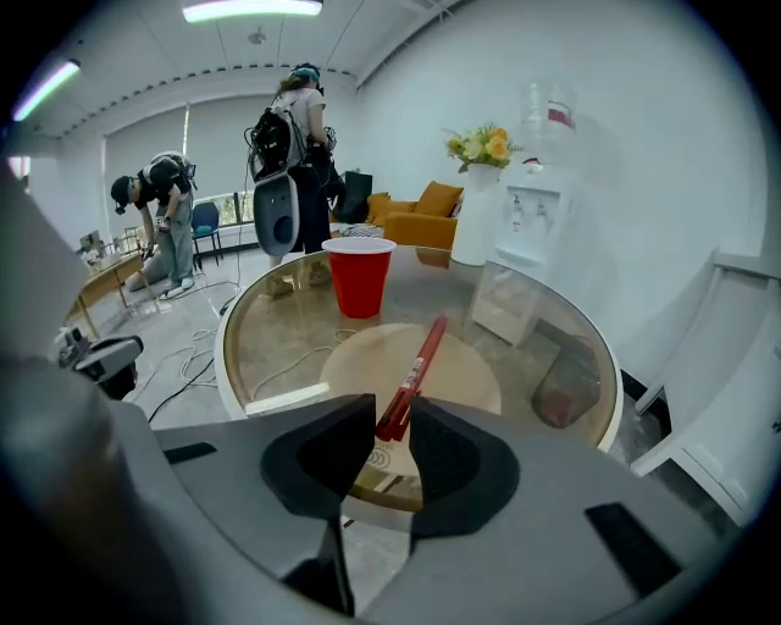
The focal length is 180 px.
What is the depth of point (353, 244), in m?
0.200
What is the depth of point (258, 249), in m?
2.452
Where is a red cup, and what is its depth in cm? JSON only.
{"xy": [359, 278], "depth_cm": 18.0}
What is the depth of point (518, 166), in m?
0.611
